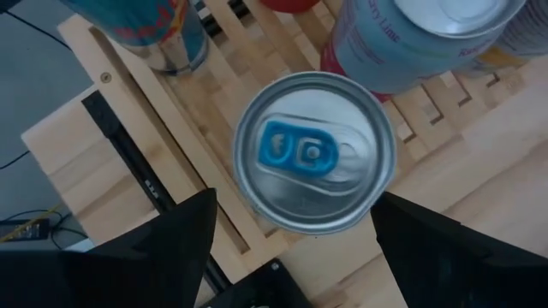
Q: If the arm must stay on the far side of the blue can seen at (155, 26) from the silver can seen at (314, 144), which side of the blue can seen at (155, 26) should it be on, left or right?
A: left
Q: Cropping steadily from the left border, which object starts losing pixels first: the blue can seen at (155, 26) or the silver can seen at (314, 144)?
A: the blue can
